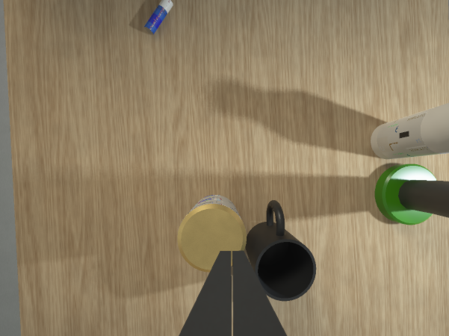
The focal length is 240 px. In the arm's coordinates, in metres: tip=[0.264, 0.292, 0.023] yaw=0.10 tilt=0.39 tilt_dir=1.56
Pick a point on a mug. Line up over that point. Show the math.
Mug: at (281, 260)
Spot straight below the gripper: (226, 224)
Error right in the picture ≈ 0.082 m
Error up in the picture ≈ -0.078 m
Picture right, in the arm's axes = (cos(yaw), sin(yaw)) = (cos(0.10), sin(0.10)) = (0.995, 0.100)
Picture up, in the arm's axes = (-sin(yaw), cos(yaw)) = (-0.100, 0.995)
Move = error right × picture right + error up × picture up = 0.082 × (0.995, 0.100) + (-0.078) × (-0.100, 0.995) = (0.089, -0.069) m
Target = tip + move = (0.264, 0.292) + (0.089, -0.069) = (0.353, 0.223) m
Length of the move = √(0.089² + (-0.069)²) = 0.113 m
Lined up already (within 0.02 m)? 0.113 ≥ 0.02, so no
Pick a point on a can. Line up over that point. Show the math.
Can: at (211, 232)
Spot straight below the gripper: (226, 224)
Error right in the picture ≈ -0.015 m
Error up in the picture ≈ -0.008 m
Picture right, in the arm's axes = (cos(yaw), sin(yaw)) = (cos(0.10), sin(0.10)) = (0.995, 0.100)
Picture up, in the arm's axes = (-sin(yaw), cos(yaw)) = (-0.100, 0.995)
Move = error right × picture right + error up × picture up = -0.015 × (0.995, 0.100) + (-0.008) × (-0.100, 0.995) = (-0.014, -0.009) m
Target = tip + move = (0.264, 0.292) + (-0.014, -0.009) = (0.250, 0.283) m
Length of the move = √((-0.014)² + (-0.009)²) = 0.017 m
Lined up already (within 0.02 m)? 0.017 < 0.02, so yes
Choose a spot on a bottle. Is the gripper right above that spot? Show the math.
Bottle: at (428, 132)
Spot straight below the gripper: (226, 224)
Error right in the picture ≈ 0.221 m
Error up in the picture ≈ 0.092 m
Picture right, in the arm's axes = (cos(yaw), sin(yaw)) = (cos(0.10), sin(0.10)) = (0.995, 0.100)
Picture up, in the arm's axes = (-sin(yaw), cos(yaw)) = (-0.100, 0.995)
Move = error right × picture right + error up × picture up = 0.221 × (0.995, 0.100) + 0.092 × (-0.100, 0.995) = (0.211, 0.114) m
Target = tip + move = (0.264, 0.292) + (0.211, 0.114) = (0.475, 0.406) m
Length of the move = √(0.211² + 0.114²) = 0.240 m
Lined up (within 0.02 m)? 0.240 ≥ 0.02, so no
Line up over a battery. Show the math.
Battery: at (158, 16)
Spot straight below the gripper: (226, 224)
Error right in the picture ≈ -0.087 m
Error up in the picture ≈ 0.263 m
Picture right, in the arm's axes = (cos(yaw), sin(yaw)) = (cos(0.10), sin(0.10)) = (0.995, 0.100)
Picture up, in the arm's axes = (-sin(yaw), cos(yaw)) = (-0.100, 0.995)
Move = error right × picture right + error up × picture up = -0.087 × (0.995, 0.100) + 0.263 × (-0.100, 0.995) = (-0.113, 0.253) m
Target = tip + move = (0.264, 0.292) + (-0.113, 0.253) = (0.151, 0.545) m
Length of the move = √((-0.113)² + 0.253²) = 0.277 m
Lined up already (within 0.02 m)? 0.277 ≥ 0.02, so no
